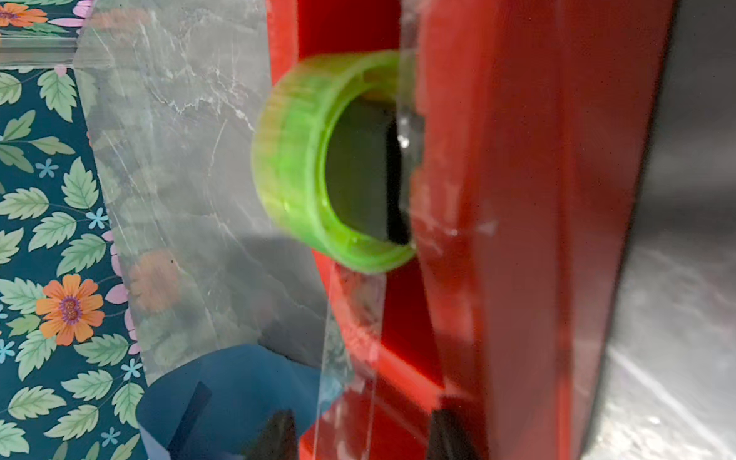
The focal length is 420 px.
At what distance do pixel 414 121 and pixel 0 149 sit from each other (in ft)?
2.628

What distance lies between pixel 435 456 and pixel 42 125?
2.607ft

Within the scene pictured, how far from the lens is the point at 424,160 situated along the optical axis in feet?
0.200

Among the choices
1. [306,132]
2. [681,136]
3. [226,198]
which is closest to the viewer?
[306,132]

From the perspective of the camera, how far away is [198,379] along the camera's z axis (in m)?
0.282

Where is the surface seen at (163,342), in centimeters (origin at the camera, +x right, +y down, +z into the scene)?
(-25.8, 13.0, 53.8)

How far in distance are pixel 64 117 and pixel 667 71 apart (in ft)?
2.679

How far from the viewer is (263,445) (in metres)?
0.080

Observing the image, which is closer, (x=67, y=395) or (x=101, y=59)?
(x=101, y=59)

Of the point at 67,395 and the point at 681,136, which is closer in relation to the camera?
the point at 681,136

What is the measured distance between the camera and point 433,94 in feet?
0.187

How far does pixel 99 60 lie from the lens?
0.473 metres

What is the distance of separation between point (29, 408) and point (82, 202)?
30.6 centimetres

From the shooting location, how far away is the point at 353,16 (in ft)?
0.269

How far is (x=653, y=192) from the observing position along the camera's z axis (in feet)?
0.329

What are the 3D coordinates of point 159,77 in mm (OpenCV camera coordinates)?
(-173, -119, 335)

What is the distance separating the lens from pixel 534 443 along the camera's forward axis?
4.04 inches
